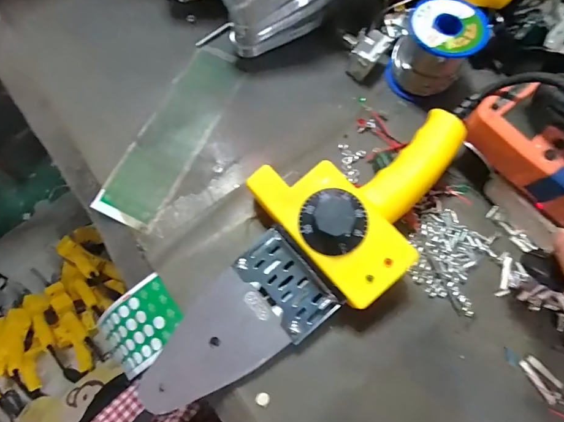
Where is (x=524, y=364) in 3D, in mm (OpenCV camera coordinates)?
(186, 119, 283)

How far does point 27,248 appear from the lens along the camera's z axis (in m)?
0.994

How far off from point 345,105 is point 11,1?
369mm

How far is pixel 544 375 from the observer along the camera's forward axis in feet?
0.916

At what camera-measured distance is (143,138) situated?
1.061ft

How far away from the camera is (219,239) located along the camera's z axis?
297 millimetres

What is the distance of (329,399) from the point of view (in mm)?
260

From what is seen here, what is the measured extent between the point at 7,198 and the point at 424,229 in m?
1.279

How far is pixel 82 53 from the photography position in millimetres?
322

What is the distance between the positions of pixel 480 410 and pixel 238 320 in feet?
0.632

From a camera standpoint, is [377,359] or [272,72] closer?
[377,359]

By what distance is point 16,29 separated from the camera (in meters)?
0.337

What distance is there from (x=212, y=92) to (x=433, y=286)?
0.873 feet

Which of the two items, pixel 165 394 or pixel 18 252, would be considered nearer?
pixel 165 394

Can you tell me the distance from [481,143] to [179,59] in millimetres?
286

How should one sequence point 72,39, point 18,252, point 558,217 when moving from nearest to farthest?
point 558,217 → point 72,39 → point 18,252

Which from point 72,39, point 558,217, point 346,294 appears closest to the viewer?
point 346,294

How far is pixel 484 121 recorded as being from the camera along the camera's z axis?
28.3cm

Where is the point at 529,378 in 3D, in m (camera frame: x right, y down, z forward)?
(0.187, 0.127, 0.279)

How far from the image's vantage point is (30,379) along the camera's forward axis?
2.806 feet

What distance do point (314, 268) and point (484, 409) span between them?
0.548 ft

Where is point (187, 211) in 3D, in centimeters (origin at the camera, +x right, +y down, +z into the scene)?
(-8.3, 0.1, 30.2)

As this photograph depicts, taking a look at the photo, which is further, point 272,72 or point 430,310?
point 272,72
